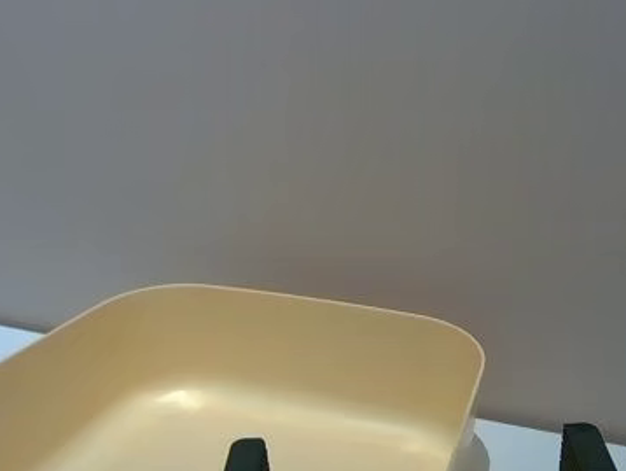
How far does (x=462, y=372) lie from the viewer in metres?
0.385

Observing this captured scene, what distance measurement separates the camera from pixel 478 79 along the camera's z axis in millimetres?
372

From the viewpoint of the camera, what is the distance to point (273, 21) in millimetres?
408

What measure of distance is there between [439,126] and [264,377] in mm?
199

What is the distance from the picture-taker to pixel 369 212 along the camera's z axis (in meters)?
0.428

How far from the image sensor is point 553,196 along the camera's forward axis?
37.7 cm

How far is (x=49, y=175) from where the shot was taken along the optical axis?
0.518 meters

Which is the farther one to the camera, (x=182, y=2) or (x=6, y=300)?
(x=6, y=300)

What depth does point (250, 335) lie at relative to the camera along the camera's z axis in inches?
17.99

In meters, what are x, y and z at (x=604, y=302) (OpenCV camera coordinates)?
(0.171, 0.038, 0.386)

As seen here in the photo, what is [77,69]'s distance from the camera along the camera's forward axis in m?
0.475

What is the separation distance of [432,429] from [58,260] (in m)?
0.313

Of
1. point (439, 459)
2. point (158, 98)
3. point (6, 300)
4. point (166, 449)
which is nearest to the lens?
point (439, 459)

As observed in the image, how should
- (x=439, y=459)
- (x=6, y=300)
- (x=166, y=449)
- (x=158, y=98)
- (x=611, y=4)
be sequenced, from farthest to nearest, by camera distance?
(x=6, y=300) → (x=158, y=98) → (x=166, y=449) → (x=439, y=459) → (x=611, y=4)

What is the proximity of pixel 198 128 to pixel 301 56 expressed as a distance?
0.087 m

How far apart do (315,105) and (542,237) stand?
153mm

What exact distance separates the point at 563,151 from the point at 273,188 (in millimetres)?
181

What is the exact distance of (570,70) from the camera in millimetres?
351

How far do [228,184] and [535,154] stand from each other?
19.7 cm

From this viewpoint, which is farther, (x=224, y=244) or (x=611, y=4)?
(x=224, y=244)

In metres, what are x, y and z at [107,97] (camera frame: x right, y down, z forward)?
(-0.131, -0.088, 0.474)

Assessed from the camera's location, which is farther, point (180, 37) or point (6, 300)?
point (6, 300)

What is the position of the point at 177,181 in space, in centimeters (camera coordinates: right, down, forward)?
(-8.8, -3.5, 47.7)
